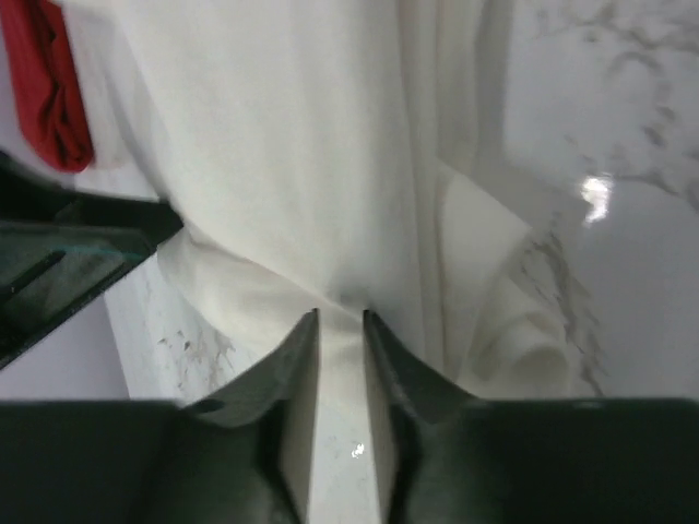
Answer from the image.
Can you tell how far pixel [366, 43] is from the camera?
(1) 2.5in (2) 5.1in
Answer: (2)
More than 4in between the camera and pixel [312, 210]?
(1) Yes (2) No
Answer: (1)
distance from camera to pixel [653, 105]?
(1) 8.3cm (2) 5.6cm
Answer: (1)
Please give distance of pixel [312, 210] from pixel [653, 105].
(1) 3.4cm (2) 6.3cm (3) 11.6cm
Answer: (3)
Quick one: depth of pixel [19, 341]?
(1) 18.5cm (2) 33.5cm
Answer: (1)
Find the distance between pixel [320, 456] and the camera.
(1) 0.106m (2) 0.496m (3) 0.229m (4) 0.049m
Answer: (3)
